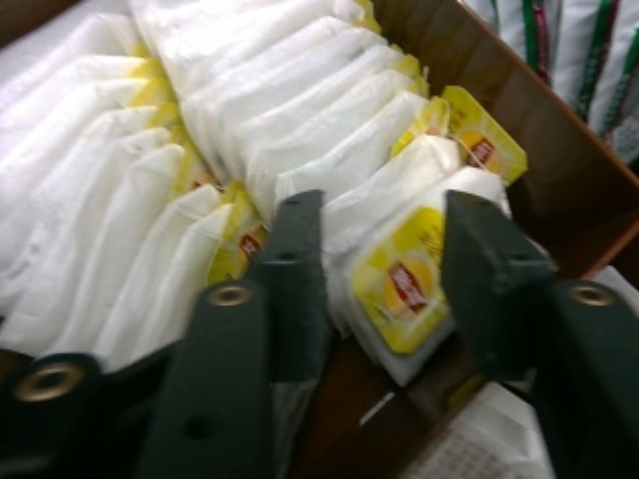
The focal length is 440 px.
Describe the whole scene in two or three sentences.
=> A dark two-fingered gripper reaches into a brown box holding two rows of white tea bag packets with yellow tags. Its fingers are positioned on either side of the front packet of one row. More packets, white with green and red stripes, are visible beyond the box at the upper right.
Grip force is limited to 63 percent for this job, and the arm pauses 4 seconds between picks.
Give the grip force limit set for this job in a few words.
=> 63 percent
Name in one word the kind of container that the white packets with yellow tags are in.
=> Box
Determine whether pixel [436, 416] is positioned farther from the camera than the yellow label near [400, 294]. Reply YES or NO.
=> NO
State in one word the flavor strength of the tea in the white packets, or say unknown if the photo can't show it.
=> Unknown
